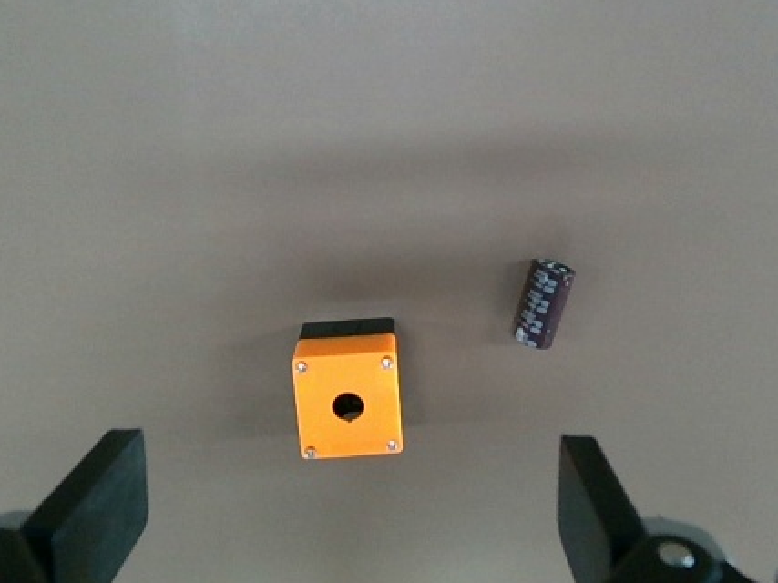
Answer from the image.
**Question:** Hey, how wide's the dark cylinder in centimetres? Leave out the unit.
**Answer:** 3.3

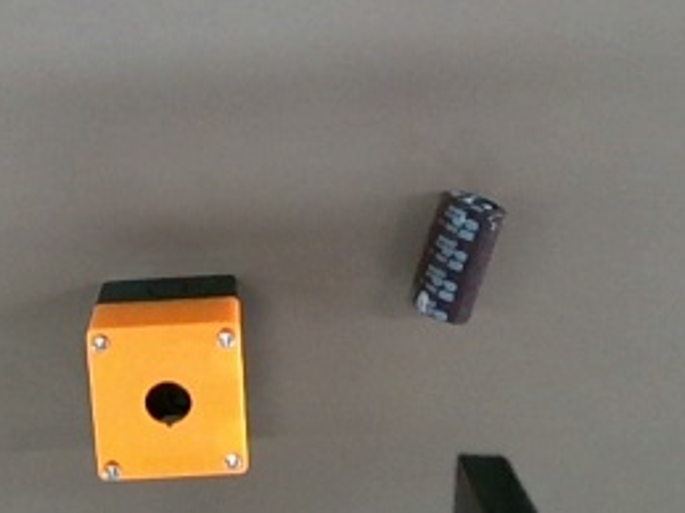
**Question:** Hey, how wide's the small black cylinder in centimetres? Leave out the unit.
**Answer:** 3.2

